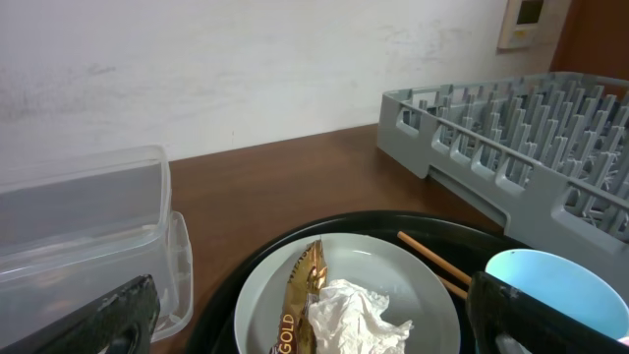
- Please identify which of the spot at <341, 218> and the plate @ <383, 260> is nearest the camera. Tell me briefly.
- Depth-wise, of the spot at <341, 218> and the plate @ <383, 260>, the nearer is the plate @ <383, 260>.
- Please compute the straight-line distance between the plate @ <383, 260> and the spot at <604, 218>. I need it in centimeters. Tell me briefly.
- The actual distance between the plate @ <383, 260> and the spot at <604, 218> is close to 20.9 centimeters.
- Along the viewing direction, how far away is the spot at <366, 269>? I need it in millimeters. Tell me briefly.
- The spot at <366, 269> sits 332 millimeters from the camera.
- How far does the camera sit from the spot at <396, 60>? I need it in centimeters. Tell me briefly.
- Along the camera's viewing axis, the spot at <396, 60> is 70.3 centimeters out.
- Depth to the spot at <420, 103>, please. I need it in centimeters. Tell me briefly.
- From the lens, the spot at <420, 103> is about 62.7 centimeters away.
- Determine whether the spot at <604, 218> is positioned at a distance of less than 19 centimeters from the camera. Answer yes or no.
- no
